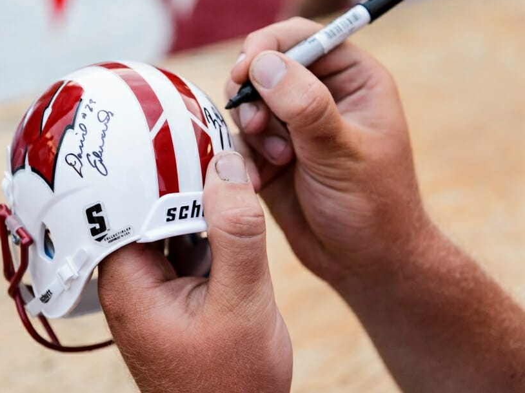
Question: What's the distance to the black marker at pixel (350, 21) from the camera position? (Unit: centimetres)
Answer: The camera is 59.1 cm from the black marker at pixel (350, 21).

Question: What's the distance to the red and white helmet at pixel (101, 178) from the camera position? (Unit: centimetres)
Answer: The camera is 50.9 cm from the red and white helmet at pixel (101, 178).

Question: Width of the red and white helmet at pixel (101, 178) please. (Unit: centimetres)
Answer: Around 9.9 cm, I'd say.

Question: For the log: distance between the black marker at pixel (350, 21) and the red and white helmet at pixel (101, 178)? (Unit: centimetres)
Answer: Estimated: 18.0 cm.

